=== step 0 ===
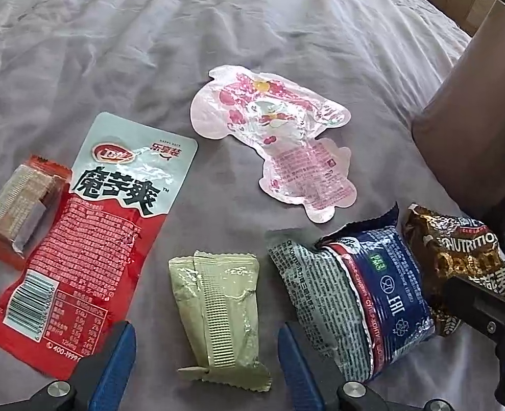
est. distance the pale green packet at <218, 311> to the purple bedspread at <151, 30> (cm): 24.2
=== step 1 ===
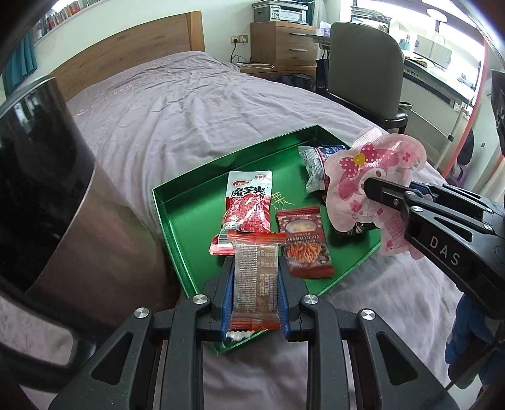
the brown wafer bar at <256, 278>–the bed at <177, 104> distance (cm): 56.4
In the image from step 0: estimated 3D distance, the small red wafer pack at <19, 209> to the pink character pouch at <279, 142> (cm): 14.6
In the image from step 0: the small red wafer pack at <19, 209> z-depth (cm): 12.4
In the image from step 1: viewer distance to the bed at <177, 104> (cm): 47.5
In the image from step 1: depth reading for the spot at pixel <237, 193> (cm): 25.6
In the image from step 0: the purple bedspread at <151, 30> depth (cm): 23.6
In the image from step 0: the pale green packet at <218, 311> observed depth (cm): 11.5
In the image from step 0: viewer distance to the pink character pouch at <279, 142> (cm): 18.2
